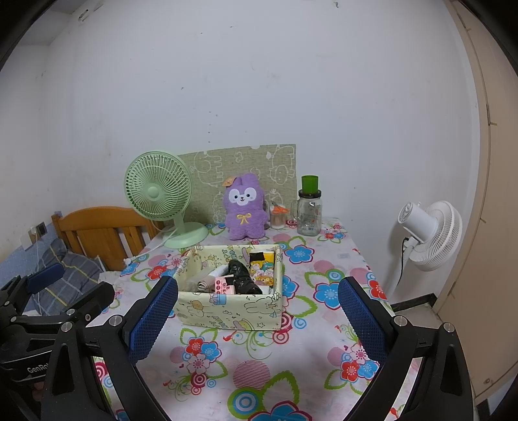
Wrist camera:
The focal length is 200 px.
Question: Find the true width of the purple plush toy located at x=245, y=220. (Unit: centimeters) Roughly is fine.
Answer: Looks like 12cm.

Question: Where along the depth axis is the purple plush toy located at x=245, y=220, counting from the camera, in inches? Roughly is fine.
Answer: About 25in.

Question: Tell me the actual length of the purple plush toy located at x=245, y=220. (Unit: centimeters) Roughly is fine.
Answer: About 22cm, I think.

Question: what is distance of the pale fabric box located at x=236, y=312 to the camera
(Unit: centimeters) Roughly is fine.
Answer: Maybe 30cm.

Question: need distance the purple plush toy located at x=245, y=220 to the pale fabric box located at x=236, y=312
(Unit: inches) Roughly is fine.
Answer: approx 14in

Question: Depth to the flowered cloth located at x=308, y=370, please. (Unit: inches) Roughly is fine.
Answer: 9in or so.

